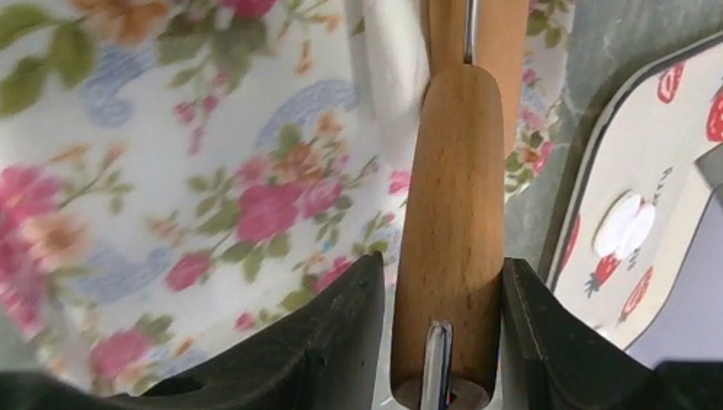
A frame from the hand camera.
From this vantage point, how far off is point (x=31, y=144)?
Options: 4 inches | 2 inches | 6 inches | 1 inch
6 inches
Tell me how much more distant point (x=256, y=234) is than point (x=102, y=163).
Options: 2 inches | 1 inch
2 inches
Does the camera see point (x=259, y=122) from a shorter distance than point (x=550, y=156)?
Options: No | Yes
Yes
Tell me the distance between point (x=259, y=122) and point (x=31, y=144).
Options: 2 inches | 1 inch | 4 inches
2 inches
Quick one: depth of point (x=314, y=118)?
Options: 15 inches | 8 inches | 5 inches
8 inches
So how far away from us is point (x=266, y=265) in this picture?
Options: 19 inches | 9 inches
9 inches
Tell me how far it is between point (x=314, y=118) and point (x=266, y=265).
2 inches
